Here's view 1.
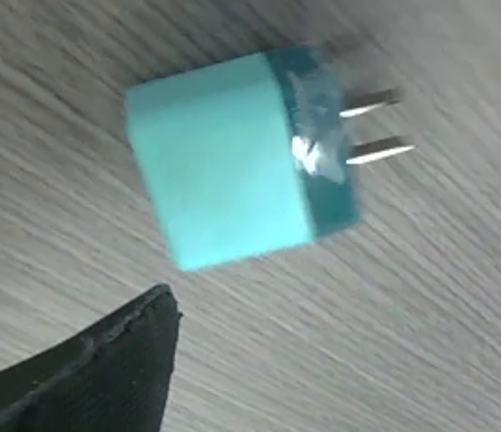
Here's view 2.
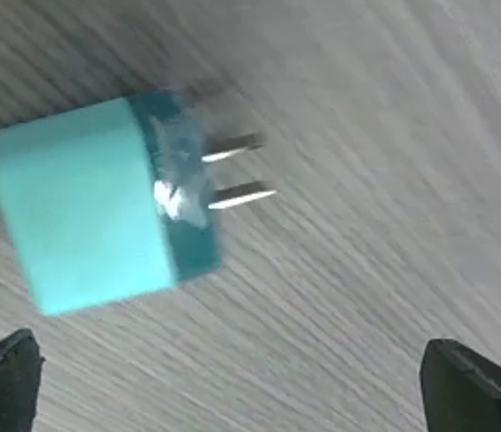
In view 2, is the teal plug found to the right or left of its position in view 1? Left
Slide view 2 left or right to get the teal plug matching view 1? Right
